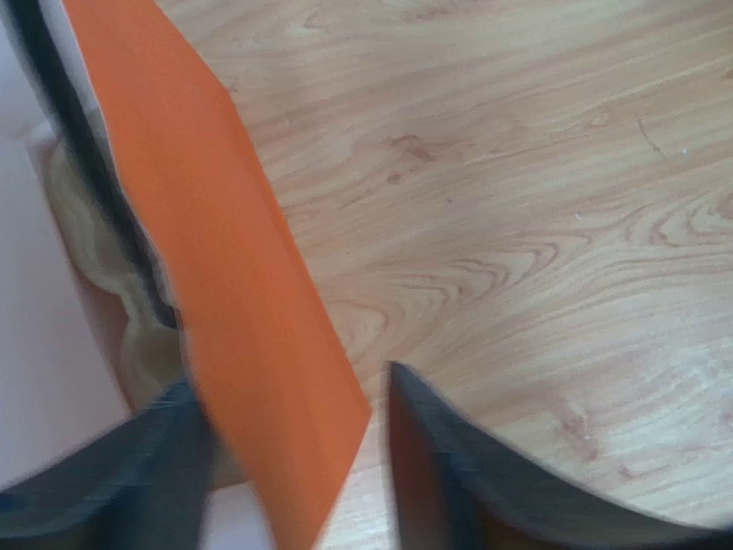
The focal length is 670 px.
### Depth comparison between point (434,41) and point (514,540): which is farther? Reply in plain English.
I think point (434,41).

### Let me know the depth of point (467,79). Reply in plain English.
It's 39.4 centimeters away.

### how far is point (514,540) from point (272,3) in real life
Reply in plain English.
Straight line: 40.0 centimeters.

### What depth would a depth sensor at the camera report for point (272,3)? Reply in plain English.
40.5 centimeters, roughly.

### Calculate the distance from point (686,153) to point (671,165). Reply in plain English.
roughly 1.0 centimeters

